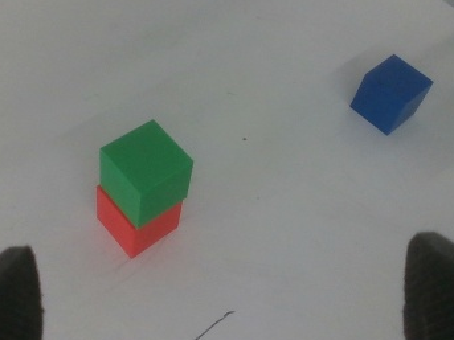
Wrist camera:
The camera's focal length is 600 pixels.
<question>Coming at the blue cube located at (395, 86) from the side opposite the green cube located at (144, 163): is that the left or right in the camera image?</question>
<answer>right</answer>
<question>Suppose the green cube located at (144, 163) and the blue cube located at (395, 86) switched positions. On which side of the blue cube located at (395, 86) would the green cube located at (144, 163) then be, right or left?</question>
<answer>right</answer>
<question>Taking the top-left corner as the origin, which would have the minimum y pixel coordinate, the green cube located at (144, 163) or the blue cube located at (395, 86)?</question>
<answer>the blue cube</answer>
